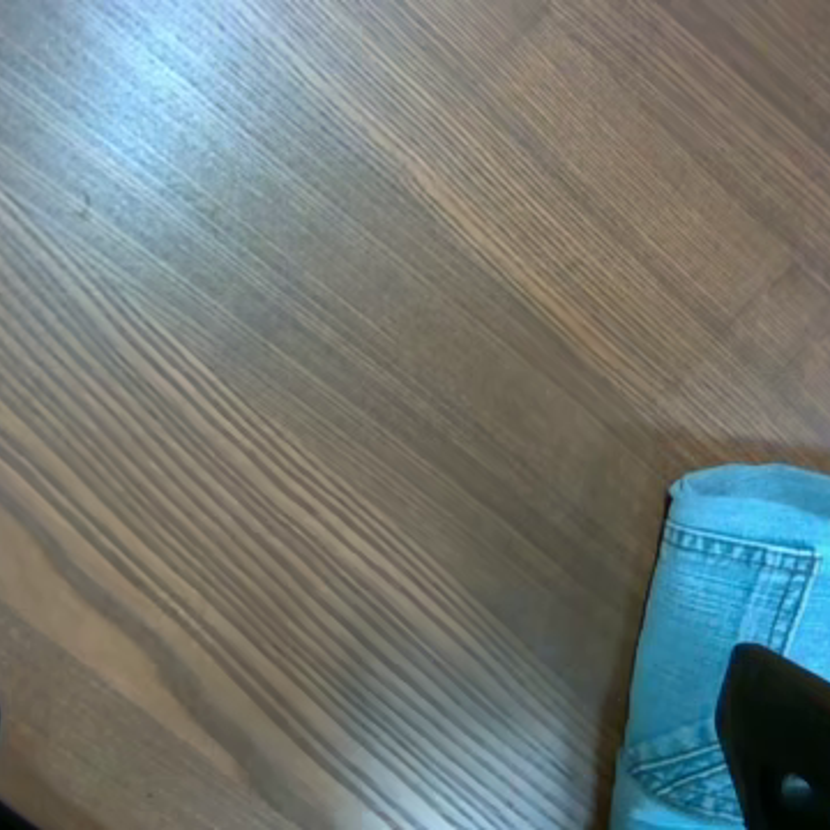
If an object at the centre and the pocket located at (727,595) were listed from right to left, would the pocket located at (727,595) be listed after or before the centre object?
Answer:
before
Rotating the image by a half turn, which half holds the pocket located at (727,595), right or left?
Answer:
left
